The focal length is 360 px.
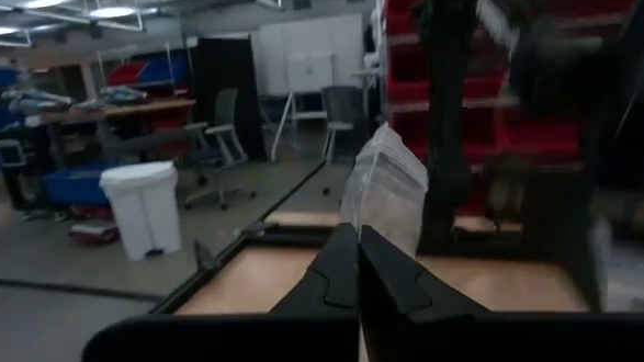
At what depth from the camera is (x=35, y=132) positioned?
3198 millimetres

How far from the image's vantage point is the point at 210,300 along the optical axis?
534mm

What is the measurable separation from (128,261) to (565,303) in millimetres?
2627

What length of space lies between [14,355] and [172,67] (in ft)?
12.921

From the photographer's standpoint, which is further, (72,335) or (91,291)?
(91,291)

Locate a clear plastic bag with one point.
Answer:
[384,194]

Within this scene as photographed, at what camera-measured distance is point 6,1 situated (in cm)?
479.7

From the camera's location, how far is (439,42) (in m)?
0.502

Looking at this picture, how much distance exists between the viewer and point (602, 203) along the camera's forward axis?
21.3 cm

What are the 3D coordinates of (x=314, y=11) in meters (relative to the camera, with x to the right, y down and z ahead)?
(-0.108, -2.425, 5.058)

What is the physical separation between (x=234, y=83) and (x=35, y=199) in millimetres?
2386

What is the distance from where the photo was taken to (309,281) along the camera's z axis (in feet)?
0.230

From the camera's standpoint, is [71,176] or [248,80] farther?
[248,80]

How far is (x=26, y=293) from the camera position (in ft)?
7.022

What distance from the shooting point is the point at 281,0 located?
16.839ft

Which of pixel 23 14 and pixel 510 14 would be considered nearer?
pixel 510 14

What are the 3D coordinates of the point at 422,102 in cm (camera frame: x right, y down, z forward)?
(52.2, -40.6, 182.2)

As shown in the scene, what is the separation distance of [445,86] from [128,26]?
246.13 inches
